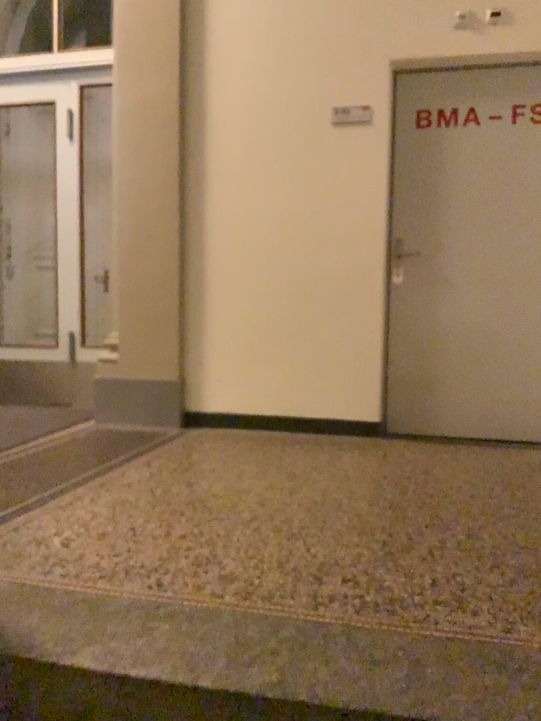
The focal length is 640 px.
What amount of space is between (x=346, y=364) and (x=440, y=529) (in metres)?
1.59

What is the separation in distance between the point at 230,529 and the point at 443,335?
6.46 feet

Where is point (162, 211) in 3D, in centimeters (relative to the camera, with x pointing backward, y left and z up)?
(-367, 62, 86)

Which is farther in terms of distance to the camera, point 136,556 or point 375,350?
point 375,350

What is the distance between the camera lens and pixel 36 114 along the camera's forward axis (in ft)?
14.1

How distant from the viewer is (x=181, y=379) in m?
3.76

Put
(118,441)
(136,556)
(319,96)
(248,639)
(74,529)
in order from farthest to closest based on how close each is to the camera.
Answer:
(319,96) → (118,441) → (74,529) → (136,556) → (248,639)

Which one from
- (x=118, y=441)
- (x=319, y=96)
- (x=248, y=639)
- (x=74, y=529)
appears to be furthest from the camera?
(x=319, y=96)

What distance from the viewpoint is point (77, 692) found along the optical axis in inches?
49.5

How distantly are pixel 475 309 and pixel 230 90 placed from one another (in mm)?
1826

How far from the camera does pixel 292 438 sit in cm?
339

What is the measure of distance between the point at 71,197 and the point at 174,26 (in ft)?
4.43

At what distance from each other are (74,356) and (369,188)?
7.78 feet

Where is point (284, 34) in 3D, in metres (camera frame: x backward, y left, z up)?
(-3.46, -0.07, 1.79)

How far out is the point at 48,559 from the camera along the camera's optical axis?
5.68 ft

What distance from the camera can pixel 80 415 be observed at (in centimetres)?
391

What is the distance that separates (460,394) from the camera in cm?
349

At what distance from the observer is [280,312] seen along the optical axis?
3.58 m

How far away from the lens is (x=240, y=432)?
3507mm

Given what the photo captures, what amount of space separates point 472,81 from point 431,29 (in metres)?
0.35

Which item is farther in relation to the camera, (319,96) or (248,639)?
(319,96)

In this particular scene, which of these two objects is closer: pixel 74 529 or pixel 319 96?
pixel 74 529

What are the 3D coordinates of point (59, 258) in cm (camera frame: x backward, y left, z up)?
(-436, 145, 70)
